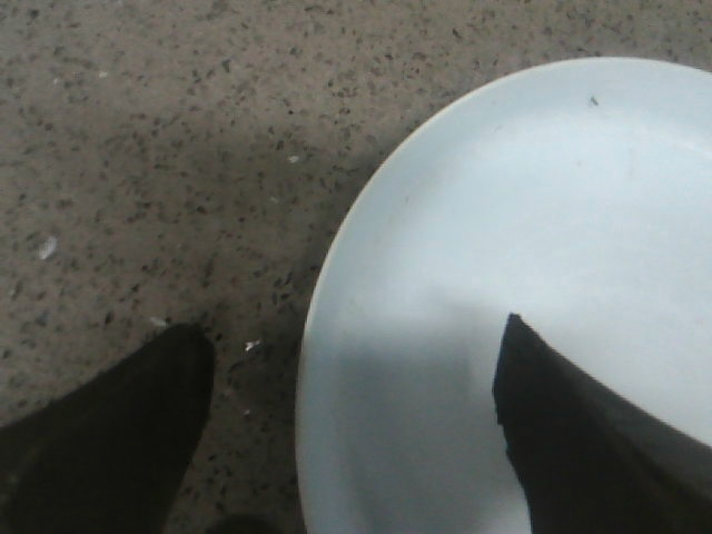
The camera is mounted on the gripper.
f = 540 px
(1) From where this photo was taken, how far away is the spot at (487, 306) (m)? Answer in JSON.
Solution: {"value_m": 0.155}
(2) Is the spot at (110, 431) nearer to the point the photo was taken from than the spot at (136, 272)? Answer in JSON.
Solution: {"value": true}
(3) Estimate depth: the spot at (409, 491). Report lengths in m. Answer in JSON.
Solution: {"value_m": 0.141}
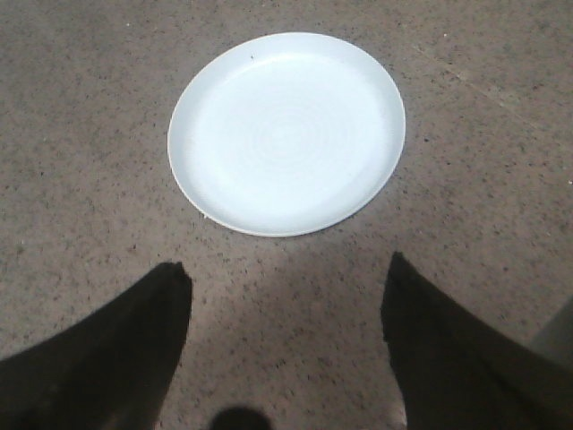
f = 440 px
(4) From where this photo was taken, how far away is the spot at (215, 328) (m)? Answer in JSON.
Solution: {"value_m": 0.301}
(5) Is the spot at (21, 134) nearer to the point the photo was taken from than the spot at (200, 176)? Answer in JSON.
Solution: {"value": false}
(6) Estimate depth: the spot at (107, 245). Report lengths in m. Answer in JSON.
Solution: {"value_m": 0.338}
